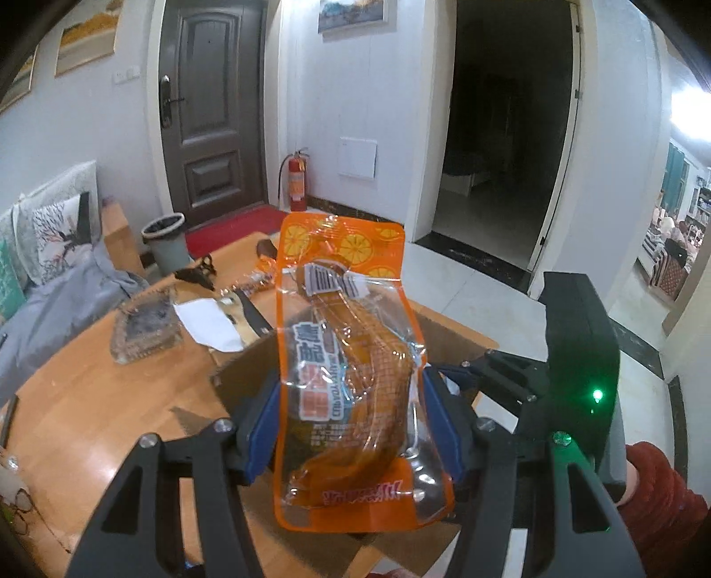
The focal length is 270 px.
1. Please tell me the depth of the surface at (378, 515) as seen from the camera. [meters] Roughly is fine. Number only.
0.09
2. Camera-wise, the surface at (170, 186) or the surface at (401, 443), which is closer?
surface at (401, 443)
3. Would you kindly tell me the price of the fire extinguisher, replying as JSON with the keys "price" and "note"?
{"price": null, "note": "The price can't be told from the photo."}
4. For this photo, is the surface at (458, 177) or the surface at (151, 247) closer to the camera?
surface at (151, 247)
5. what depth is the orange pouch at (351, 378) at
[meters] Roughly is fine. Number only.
0.12
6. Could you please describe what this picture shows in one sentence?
A robotic or hand-held gripper holds up an orange and clear food package above a cardboard box and a wooden table, in a room with a dark door, a fire extinguisher and a couch.
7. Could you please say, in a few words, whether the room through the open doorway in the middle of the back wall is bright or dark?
Dark, with little light inside.
